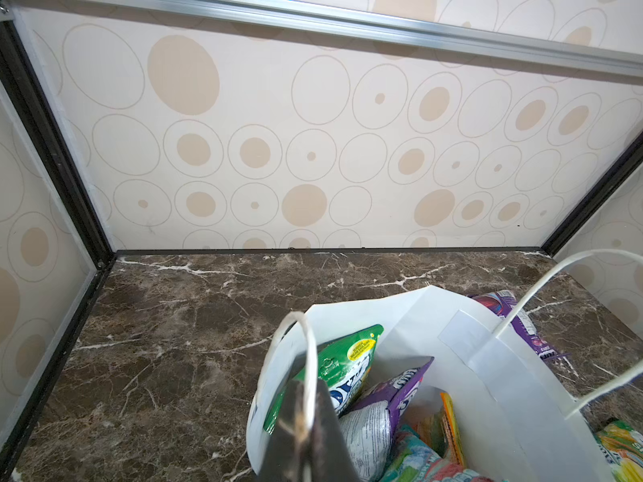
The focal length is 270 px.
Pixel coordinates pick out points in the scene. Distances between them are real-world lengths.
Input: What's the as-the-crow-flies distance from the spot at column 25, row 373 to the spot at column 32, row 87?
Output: 39.6 cm
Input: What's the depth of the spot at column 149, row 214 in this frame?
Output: 54.2 cm
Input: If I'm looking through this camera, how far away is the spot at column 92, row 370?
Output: 38.0 cm
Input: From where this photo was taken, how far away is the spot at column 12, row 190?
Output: 36.2 cm
